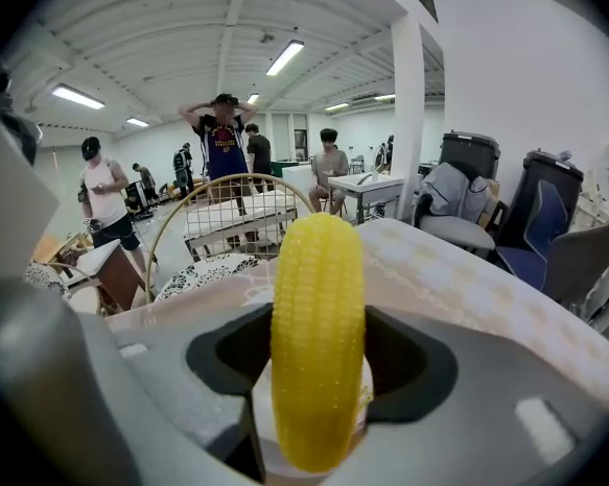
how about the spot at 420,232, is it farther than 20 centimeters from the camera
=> yes
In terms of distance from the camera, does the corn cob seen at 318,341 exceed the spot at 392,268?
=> no
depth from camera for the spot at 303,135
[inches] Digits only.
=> 192.4
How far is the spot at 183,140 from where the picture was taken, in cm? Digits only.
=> 378.4
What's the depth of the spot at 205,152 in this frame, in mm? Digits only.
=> 1130
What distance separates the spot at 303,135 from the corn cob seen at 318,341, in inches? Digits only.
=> 243.8
